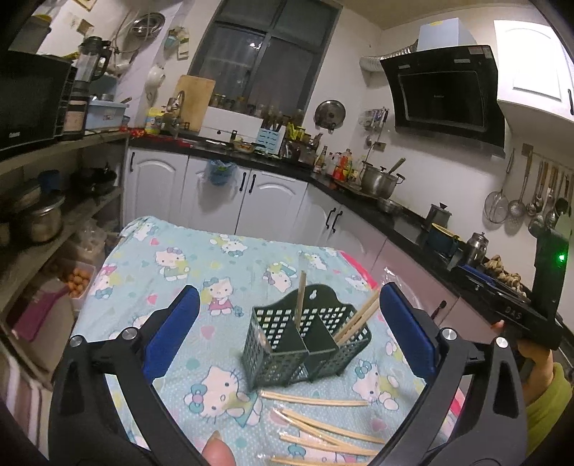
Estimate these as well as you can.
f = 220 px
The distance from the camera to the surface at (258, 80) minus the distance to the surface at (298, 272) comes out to 3.5 feet.
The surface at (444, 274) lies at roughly 1.7 feet from the camera.
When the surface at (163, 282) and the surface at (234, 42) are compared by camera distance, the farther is the surface at (234, 42).
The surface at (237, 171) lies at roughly 4.4 feet from the camera.
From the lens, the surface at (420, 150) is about 4.1 feet away.
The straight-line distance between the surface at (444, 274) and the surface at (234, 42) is 7.6 feet.
